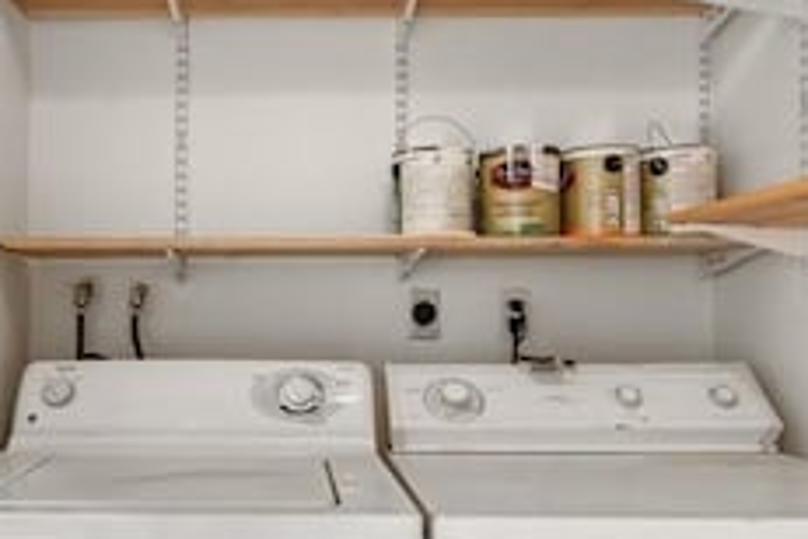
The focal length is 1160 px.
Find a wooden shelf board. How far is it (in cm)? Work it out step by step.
Position in the image: (362, 246)
Edge pixels: (5, 246), (725, 246)
Size in the image = 725 - 5 = 720 px
Physical size ≈ 153.3 cm
Depth = focal length · physical size / size in the image = 1160 · 153.3 / 720 = 247.0 cm
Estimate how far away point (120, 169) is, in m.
2.79
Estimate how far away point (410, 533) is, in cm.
162.2
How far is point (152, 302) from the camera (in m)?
2.79
